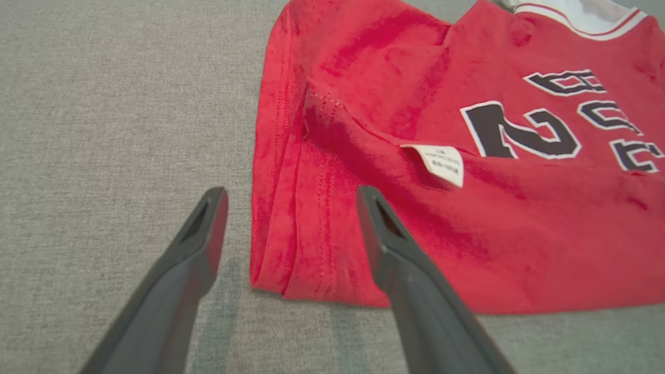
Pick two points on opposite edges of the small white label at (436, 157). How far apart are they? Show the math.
Physical span ≈ 2.9 cm
Opposite edges: (409, 143), (463, 171)
Span in pixels = √((463 - 409)² + (171 - 143)²) = 61 px
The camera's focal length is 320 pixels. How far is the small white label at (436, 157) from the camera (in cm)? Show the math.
Depth = focal length · physical span / span in pixels = 320 · 2.9 / 61 = 15.2 cm
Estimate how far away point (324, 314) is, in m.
0.143
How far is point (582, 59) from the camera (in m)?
0.255
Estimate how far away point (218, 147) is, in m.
0.179
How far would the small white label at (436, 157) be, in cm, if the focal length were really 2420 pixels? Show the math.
Depth = focal length · physical span / span in pixels = 2420 · 2.9 / 61 = 115.0 cm
